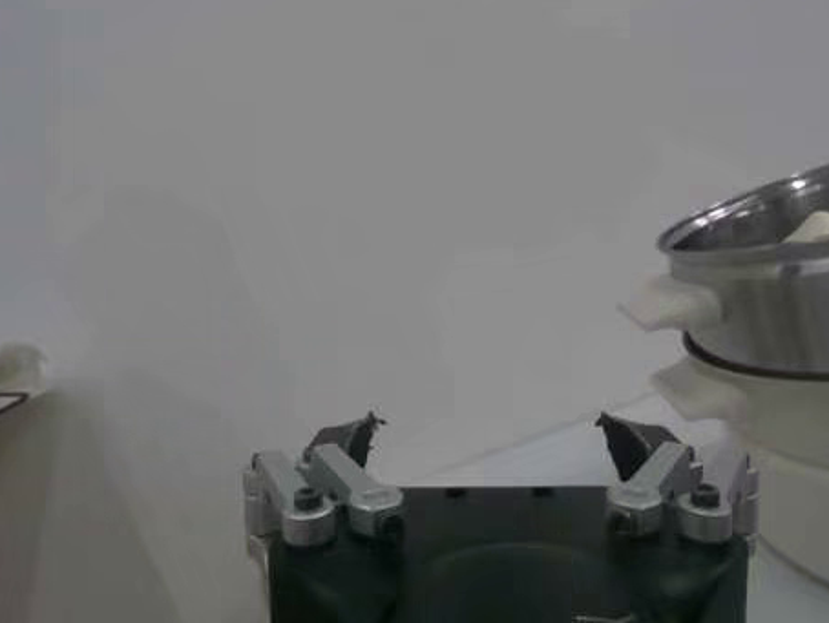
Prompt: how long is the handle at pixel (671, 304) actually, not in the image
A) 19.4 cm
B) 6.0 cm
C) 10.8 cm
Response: B)

